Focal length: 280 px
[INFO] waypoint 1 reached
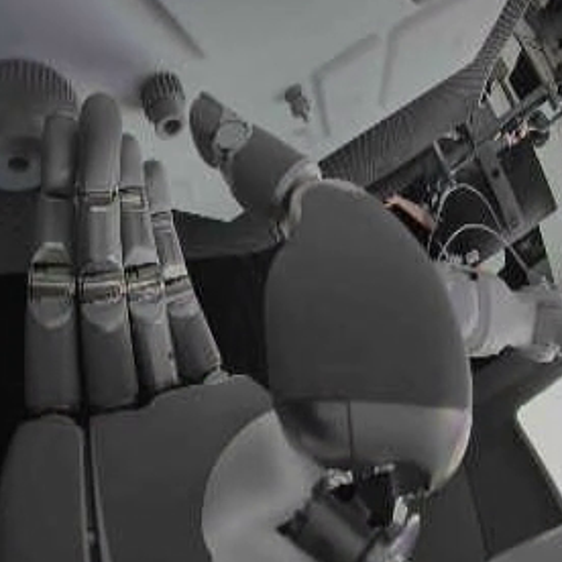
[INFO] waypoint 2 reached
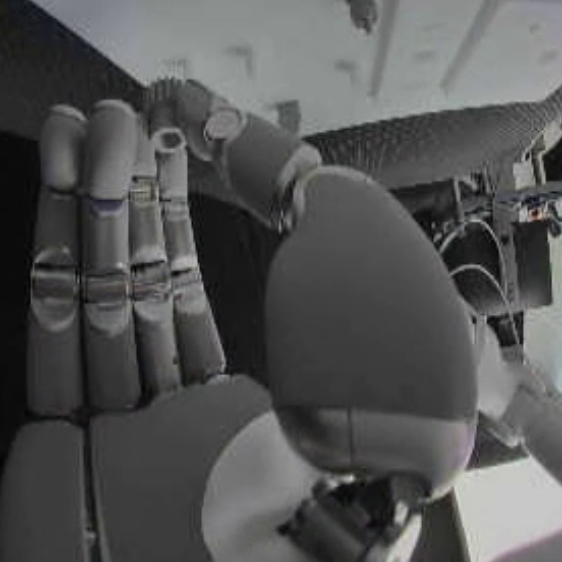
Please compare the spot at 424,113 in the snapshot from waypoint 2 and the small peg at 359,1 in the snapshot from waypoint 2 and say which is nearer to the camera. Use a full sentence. It's the small peg at 359,1 in the snapshot from waypoint 2.
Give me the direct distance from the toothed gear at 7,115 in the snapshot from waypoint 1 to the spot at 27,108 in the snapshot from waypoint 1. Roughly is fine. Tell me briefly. Straight line: 9 millimeters.
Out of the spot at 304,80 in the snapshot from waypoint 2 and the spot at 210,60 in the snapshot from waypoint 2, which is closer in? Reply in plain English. The spot at 210,60 in the snapshot from waypoint 2, it seems.
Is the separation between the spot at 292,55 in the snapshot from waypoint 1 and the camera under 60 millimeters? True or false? false
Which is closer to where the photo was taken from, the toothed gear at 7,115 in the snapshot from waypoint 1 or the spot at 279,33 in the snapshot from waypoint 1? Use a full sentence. The toothed gear at 7,115 in the snapshot from waypoint 1 is nearer the lens.
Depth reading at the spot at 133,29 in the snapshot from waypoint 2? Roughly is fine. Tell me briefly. About 100 millimeters.
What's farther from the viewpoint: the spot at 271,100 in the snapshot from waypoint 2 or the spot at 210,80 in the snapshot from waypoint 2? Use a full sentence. That would be the spot at 271,100 in the snapshot from waypoint 2.
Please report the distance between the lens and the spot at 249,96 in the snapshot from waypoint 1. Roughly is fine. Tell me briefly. 155 millimeters, roughly.
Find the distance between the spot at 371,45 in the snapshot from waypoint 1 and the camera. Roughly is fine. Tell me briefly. Depth: 154 millimeters.
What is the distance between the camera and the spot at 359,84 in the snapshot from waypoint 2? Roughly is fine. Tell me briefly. Close to 190 millimeters.
